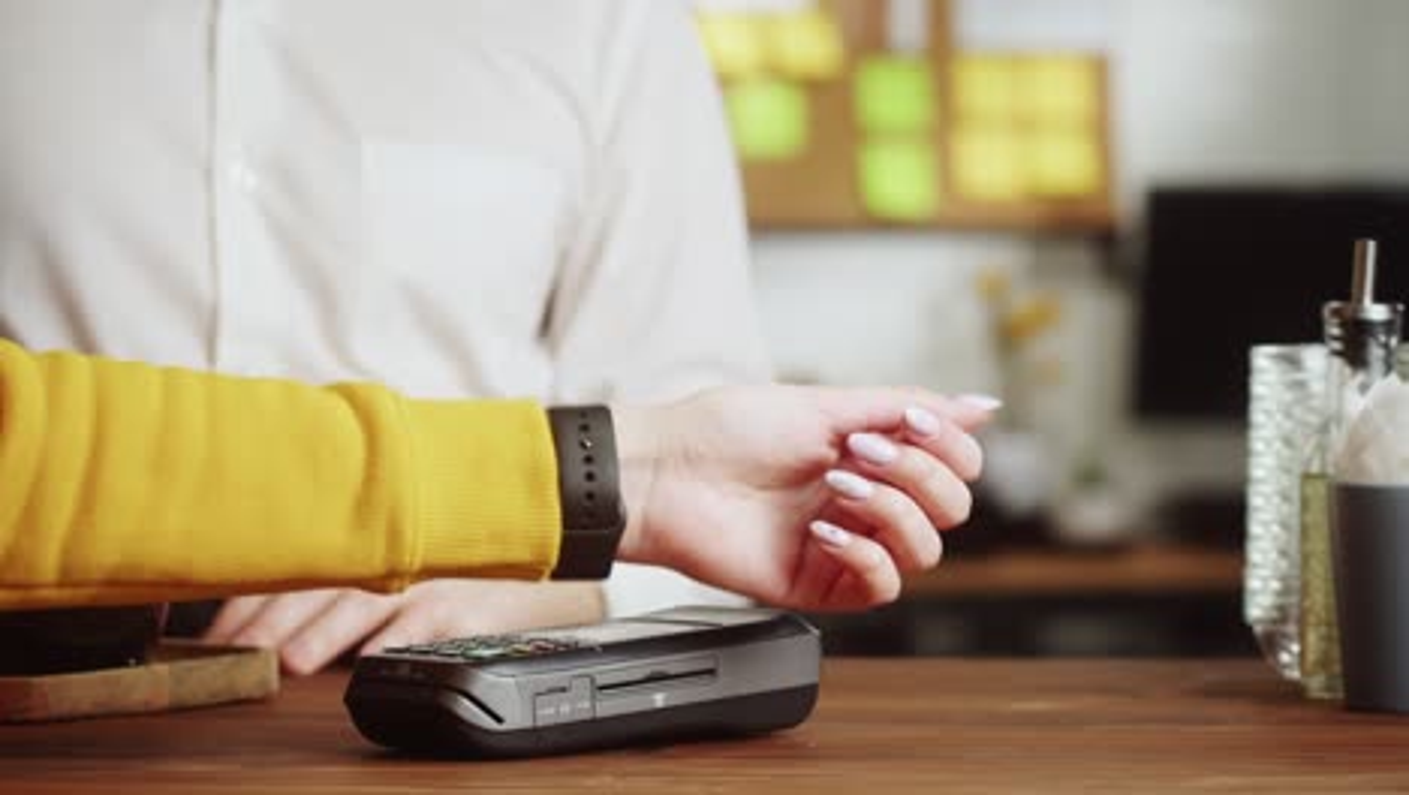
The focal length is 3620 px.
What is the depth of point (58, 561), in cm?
126.3
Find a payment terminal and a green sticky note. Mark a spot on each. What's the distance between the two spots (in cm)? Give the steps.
Payment terminal: pixel (591, 682), depth: about 127.0 cm
Green sticky note: pixel (769, 118), depth: about 354.1 cm
Offset in the image plane: about 38.6 cm
Depth offset = 354.1 - 127.0 = 227.1 cm
Total distance = sqrt(offset in the image plane^2 + depth offset^2) = sqrt(38.6^2 + 227.1^2) = 230.4 cm
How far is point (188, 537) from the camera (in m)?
1.275
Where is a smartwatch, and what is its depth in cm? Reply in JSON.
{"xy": [588, 492], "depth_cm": 132.5}
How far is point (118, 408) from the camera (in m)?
1.265
